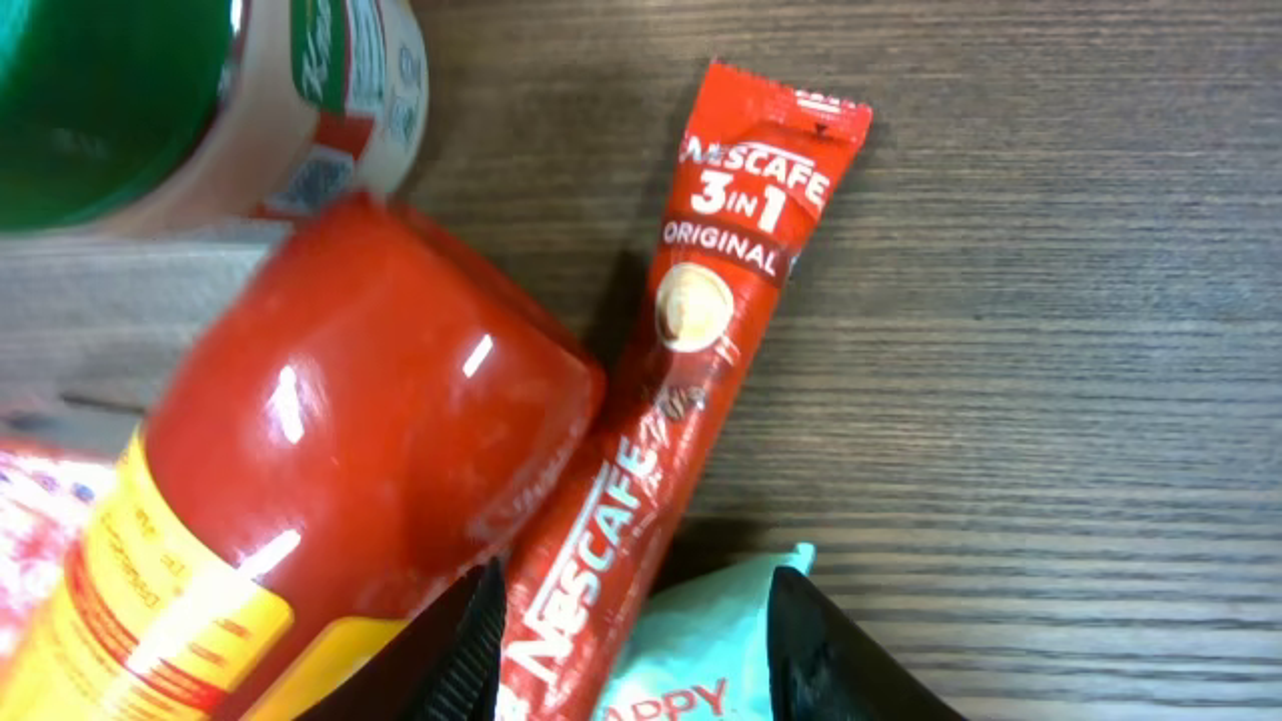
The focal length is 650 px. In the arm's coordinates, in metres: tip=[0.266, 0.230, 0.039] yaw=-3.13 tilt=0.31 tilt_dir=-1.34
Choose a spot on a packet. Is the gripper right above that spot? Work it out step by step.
Packet: pixel (772, 141)
Going straight down, the gripper lands at: (644, 526)
Offset right in the image ≈ 0.023 m
Offset up in the image ≈ 0.072 m
Image right, in the arm's axes = (cos(yaw), sin(yaw)) = (cos(-3.13), sin(-3.13)) = (-1.000, -0.012)
Image up, in the arm's axes = (-sin(yaw), cos(yaw)) = (0.012, -1.000)
Move = offset right × image right + offset up × image up = 0.023 × (-1.000, -0.012) + 0.072 × (0.012, -1.000) = (-0.022, -0.072) m
Target = tip + move = (0.266, 0.230) + (-0.022, -0.072) = (0.244, 0.158) m
Length of the move = √((-0.022)² + (-0.072)²) = 0.075 m
Lined up (within 0.02 m)? 0.075 ≥ 0.02, so no
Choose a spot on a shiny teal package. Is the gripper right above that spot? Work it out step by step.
Shiny teal package: pixel (692, 671)
Going straight down, the gripper lands at: (644, 526)
Offset right in the image ≈ 0.010 m
Offset up in the image ≈ -0.026 m
Image right, in the arm's axes = (cos(yaw), sin(yaw)) = (cos(-3.13), sin(-3.13)) = (-1.000, -0.012)
Image up, in the arm's axes = (-sin(yaw), cos(yaw)) = (0.012, -1.000)
Move = offset right × image right + offset up × image up = 0.010 × (-1.000, -0.012) + (-0.026) × (0.012, -1.000) = (-0.010, 0.026) m
Target = tip + move = (0.266, 0.230) + (-0.010, 0.026) = (0.256, 0.256) m
Length of the move = √((-0.010)² + 0.026²) = 0.028 m
Lined up (within 0.02 m)? 0.028 ≥ 0.02, so no
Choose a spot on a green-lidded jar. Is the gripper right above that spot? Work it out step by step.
Green-lidded jar: pixel (113, 63)
Going straight down, the gripper lands at: (644, 526)
Offset right in the image ≈ -0.054 m
Offset up in the image ≈ 0.069 m
Image right, in the arm's axes = (cos(yaw), sin(yaw)) = (cos(-3.13), sin(-3.13)) = (-1.000, -0.012)
Image up, in the arm's axes = (-sin(yaw), cos(yaw)) = (0.012, -1.000)
Move = offset right × image right + offset up × image up = -0.054 × (-1.000, -0.012) + 0.069 × (0.012, -1.000) = (0.055, -0.068) m
Target = tip + move = (0.266, 0.230) + (0.055, -0.068) = (0.321, 0.162) m
Length of the move = √(0.055² + (-0.068)²) = 0.087 m
Lined up (within 0.02 m)? 0.087 ≥ 0.02, so no
